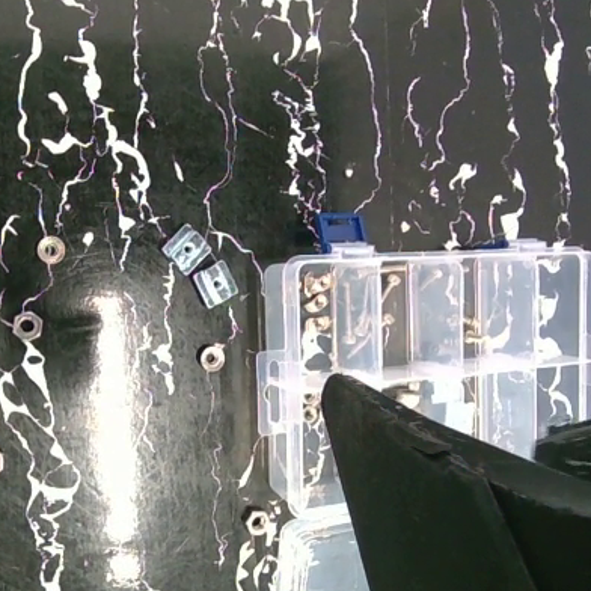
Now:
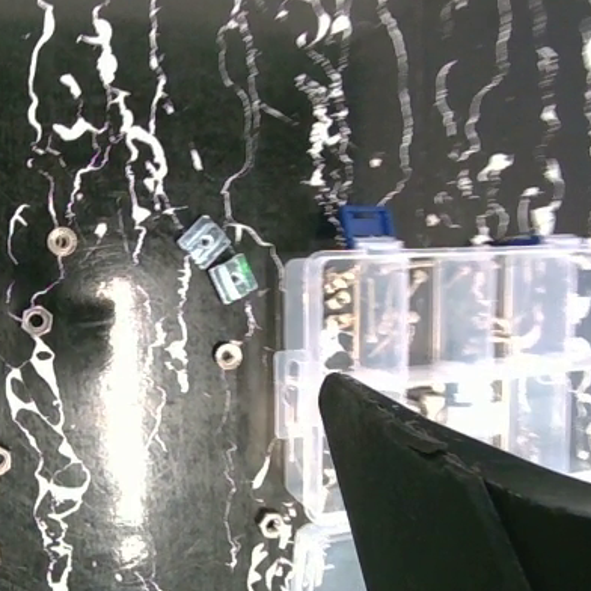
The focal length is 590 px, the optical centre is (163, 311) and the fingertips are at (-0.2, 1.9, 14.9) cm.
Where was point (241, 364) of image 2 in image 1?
[225, 365]
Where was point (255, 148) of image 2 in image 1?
[234, 160]
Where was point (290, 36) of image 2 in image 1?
[265, 55]
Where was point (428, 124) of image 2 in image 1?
[399, 136]
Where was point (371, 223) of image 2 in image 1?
[346, 230]
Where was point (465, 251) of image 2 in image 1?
[436, 254]
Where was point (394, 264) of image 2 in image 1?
[368, 268]
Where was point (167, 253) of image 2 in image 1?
[151, 261]
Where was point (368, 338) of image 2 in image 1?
[346, 340]
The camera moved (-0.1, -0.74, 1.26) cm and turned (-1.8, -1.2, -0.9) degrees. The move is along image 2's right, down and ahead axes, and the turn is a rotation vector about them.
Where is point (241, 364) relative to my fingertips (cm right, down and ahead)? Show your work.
In image 1: (225, 365)
Lens distortion: small
Without the rotation = (225, 365) rotated by (1.8, 1.2, 0.9) degrees = (237, 348)
Disparity in y = 348 - 364 = -16 px
Pixels from centre = 348 - 311 = 37 px
Depth = (focal length · move down - pixels from centre · move ahead) / disparity = (590 · (-0.74) - 37 · 1.26) / (-16) = (-436.6 - 46.62) / (-16) = -483.22 / (-16) = 30.2 cm
Right of the camera = (x - centre x) · depth / focal length = (241 - 163) · 30.2 / 590 = 4.0 cm
Down from the camera = (y - centre y) · depth / focal length = (364 - 311) · 30.2 / 590 = 2.7 cm
From the fingertips = (right, down, depth) - fingertips = (4.0, 2.7, 30.2) - (-0.2, 1.9, 14.9) = (4.2, 0.8, 15.3) cm
Is that point where the fingertips would close? no
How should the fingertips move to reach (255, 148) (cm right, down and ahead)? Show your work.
In image 1: (234, 160)
Lens distortion: small
Without the rotation = (234, 160) rotated by (1.8, 1.2, 0.9) degrees = (250, 141)
Disparity in y = 141 - 148 = -7 px, too small to triangulate
Depth by eye ≈ 29.9 cm
Right of the camera = (x - centre x) · depth / focal length = (255 - 163) · 29.9 / 590 = 4.7 cm
Down from the camera = (y - centre y) · depth / focal length = (148 - 311) · 29.9 / 590 = -8.3 cm
From the fingertips = (right, down, depth) - fingertips = (4.7, -8.3, 29.9) - (-0.2, 1.9, 14.9) = (4.9, -10.2, 15.0) cm
Is that point where the fingertips would close? no
